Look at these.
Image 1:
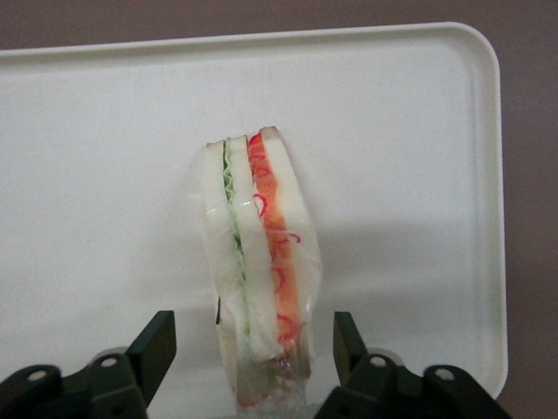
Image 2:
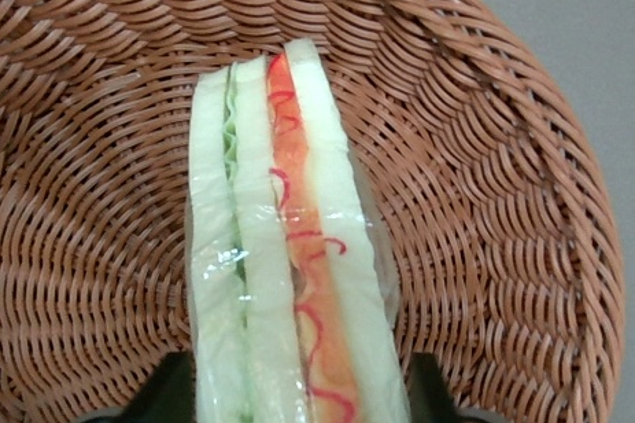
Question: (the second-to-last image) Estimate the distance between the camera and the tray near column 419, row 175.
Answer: In camera coordinates, the tray near column 419, row 175 has a depth of 22.7 centimetres.

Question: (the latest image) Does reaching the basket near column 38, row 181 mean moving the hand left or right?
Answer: Measured against the claw, the basket near column 38, row 181 lies left.

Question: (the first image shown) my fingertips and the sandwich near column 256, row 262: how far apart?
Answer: Distance from the fingertips to the sandwich near column 256, row 262: 3.2 centimetres.

